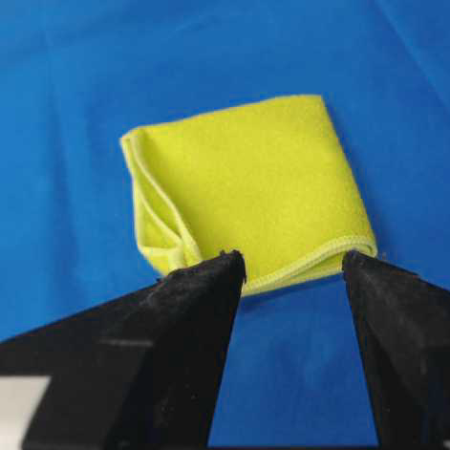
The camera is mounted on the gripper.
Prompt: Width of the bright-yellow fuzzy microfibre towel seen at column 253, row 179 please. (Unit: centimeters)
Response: Approx. 14.2 cm

